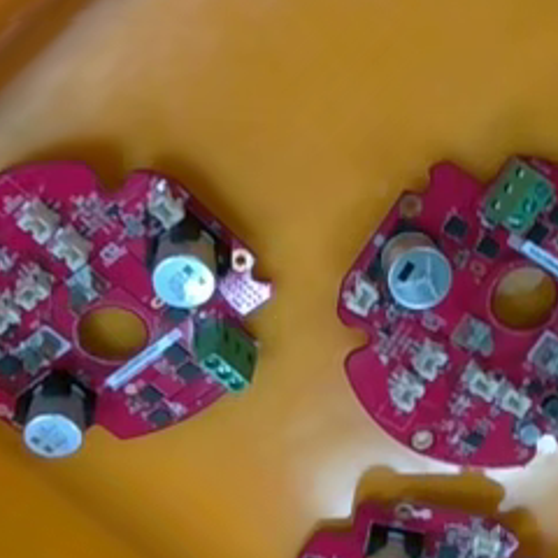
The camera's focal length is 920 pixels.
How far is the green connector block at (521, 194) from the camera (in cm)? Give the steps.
Real size: about 1.6 cm
Edge pixels: (502, 224), (537, 172)
Apparent size = sqrt((537 - 502)^2 + (224 - 172)^2) = 63 px
Depth = focal length * real size / apparent size = 920 * 1.6 / 63 = 23.4 cm
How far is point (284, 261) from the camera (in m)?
0.250
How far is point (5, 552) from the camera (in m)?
0.258
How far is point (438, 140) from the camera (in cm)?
23.5
